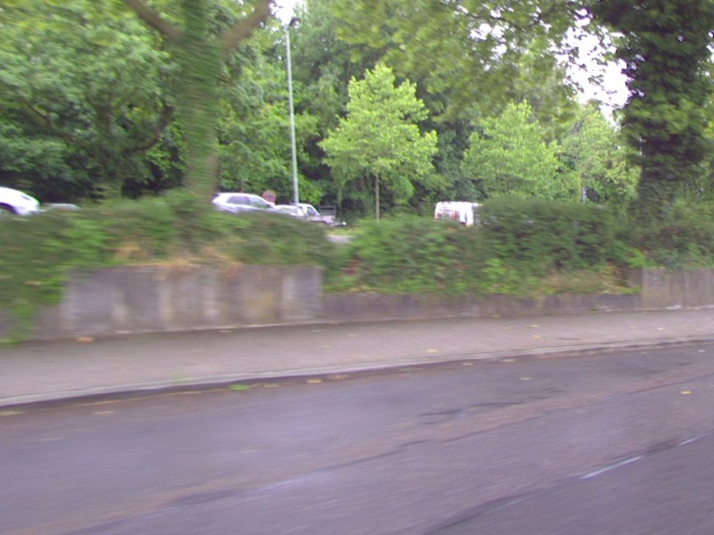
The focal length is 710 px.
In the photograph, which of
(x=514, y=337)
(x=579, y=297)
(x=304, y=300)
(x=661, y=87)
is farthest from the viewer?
(x=661, y=87)

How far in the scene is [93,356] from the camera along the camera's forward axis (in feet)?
25.0

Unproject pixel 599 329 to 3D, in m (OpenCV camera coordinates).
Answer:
(3.34, 0.83, 9.49)

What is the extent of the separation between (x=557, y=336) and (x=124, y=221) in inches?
216

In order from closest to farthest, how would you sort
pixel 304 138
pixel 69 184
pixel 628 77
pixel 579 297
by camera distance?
1. pixel 579 297
2. pixel 628 77
3. pixel 69 184
4. pixel 304 138

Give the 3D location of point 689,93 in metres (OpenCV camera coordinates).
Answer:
(5.77, -2.91, 11.58)

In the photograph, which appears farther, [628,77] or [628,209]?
[628,209]

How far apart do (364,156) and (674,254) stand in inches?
1464

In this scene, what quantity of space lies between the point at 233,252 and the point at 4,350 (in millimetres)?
2648

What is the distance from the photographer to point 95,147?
32425mm

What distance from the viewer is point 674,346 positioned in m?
8.80

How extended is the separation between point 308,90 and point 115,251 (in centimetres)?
5008

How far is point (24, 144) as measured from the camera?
42202 millimetres

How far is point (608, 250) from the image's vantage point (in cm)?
1227

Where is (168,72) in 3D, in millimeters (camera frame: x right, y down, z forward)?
(-7308, -7434, 29132)

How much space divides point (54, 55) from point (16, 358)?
23.9 meters

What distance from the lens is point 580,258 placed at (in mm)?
11817

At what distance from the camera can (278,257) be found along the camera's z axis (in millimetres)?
9491

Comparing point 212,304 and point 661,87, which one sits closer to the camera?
point 212,304

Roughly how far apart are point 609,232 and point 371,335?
214 inches

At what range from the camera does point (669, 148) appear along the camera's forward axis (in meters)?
12.2

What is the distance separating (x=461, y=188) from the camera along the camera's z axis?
64912 mm

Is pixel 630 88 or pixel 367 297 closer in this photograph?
pixel 367 297
